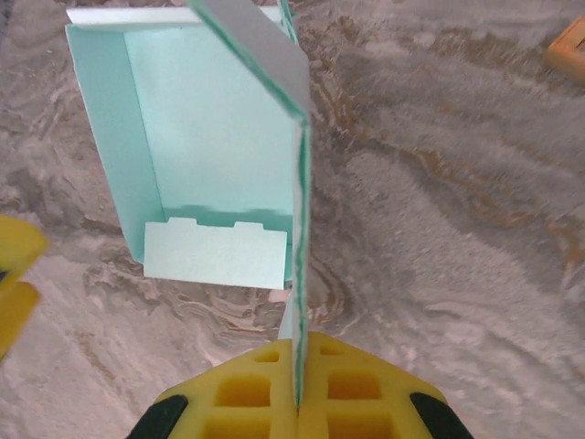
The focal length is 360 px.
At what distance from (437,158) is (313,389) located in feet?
0.769

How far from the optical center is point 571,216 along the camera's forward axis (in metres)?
0.223

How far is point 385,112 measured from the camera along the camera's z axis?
28.5 cm

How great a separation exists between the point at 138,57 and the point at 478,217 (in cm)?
23.8

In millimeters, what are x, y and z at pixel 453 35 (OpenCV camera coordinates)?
(125, -145, 277)

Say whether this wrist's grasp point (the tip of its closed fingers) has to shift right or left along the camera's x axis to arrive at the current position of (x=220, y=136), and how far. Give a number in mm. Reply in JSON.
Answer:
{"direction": "left", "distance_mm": 47}

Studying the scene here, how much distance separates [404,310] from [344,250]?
0.061 meters

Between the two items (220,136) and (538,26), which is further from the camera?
(538,26)

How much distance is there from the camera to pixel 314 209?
0.290 m

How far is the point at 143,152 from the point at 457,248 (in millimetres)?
219

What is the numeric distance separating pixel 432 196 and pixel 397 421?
22.4 centimetres

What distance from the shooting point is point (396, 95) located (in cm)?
28.4

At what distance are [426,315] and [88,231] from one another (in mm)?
346

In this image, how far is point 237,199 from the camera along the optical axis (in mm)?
243

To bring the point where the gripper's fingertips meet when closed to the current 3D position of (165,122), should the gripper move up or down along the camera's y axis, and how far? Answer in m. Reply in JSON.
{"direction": "up", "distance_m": 0.096}

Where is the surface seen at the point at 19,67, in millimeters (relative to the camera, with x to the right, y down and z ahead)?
(-392, -219, 506)

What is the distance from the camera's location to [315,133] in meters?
0.305

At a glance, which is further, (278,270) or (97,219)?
(97,219)

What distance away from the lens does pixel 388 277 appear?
0.844 feet

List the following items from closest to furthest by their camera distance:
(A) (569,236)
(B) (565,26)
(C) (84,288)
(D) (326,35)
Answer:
1. (A) (569,236)
2. (B) (565,26)
3. (D) (326,35)
4. (C) (84,288)

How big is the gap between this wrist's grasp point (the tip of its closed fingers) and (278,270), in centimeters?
13.7

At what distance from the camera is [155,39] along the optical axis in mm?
198

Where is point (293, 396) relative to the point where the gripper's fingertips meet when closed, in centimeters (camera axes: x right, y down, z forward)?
(-0.1, -0.4, -3.0)

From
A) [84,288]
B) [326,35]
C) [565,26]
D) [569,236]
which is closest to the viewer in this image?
[569,236]

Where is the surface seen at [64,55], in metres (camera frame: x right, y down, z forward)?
(-0.306, -0.219, 0.471)

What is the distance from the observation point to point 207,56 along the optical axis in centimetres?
20.1

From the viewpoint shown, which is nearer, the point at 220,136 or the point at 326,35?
the point at 220,136
